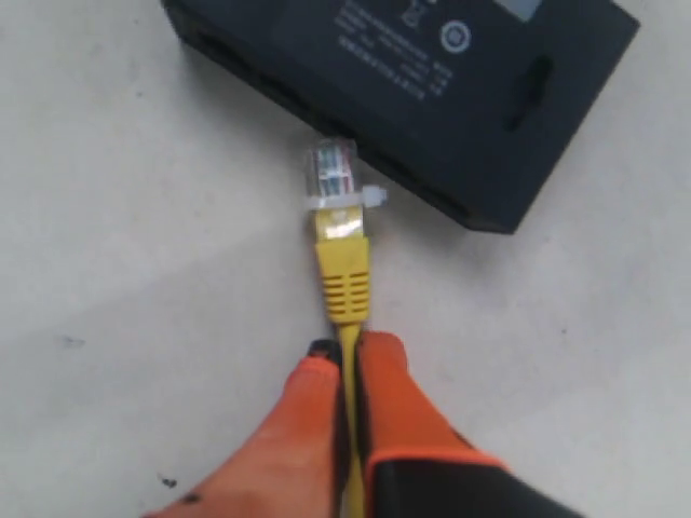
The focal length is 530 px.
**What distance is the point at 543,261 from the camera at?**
~13.6 centimeters

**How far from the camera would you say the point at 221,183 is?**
~12.2 centimeters

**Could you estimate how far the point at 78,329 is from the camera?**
~11.8 centimeters

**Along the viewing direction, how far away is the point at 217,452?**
~12.4 centimeters

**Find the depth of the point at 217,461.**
~12.4 centimeters

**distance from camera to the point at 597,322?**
~13.9 centimeters

